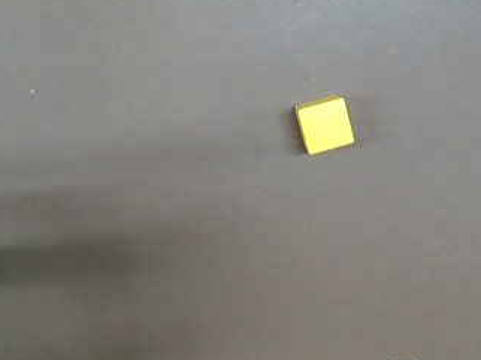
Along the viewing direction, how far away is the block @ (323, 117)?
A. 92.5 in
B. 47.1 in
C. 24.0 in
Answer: C.
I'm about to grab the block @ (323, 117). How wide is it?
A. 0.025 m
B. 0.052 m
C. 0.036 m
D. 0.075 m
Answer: B.
